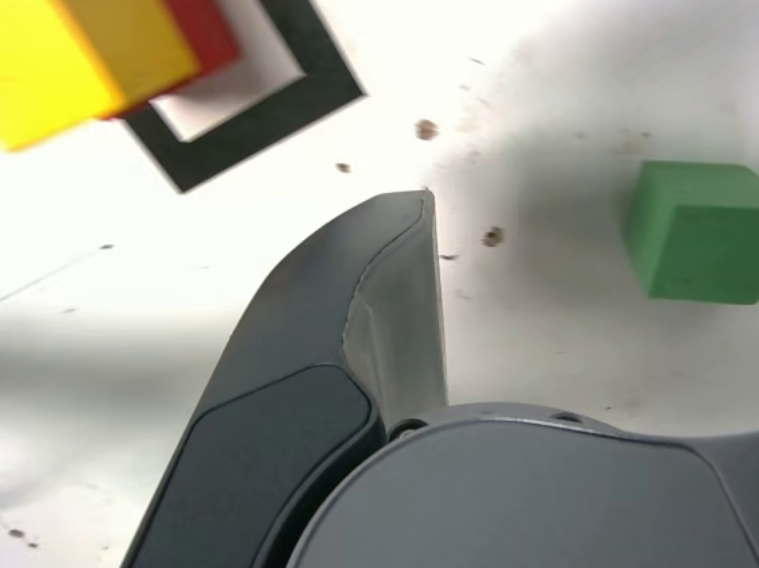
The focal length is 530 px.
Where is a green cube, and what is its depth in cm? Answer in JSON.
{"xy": [707, 228], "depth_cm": 17.8}
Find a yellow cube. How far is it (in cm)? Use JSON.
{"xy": [81, 27], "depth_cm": 12.3}
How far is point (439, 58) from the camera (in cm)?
19.5
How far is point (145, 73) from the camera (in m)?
0.140
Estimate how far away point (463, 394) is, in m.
0.281
